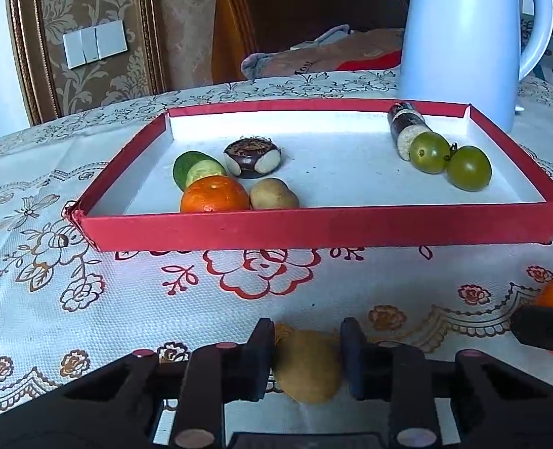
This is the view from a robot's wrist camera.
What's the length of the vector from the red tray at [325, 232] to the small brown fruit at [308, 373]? 9.9 centimetres.
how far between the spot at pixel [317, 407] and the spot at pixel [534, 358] 10.7 centimetres.
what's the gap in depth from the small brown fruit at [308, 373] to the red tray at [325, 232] 8.5 centimetres.
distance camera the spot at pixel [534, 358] 14.2 centimetres.
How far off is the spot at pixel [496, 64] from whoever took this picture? 33.4 centimetres.
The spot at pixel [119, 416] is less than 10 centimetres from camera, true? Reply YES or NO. YES.
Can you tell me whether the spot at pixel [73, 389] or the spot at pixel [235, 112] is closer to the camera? The spot at pixel [73, 389].
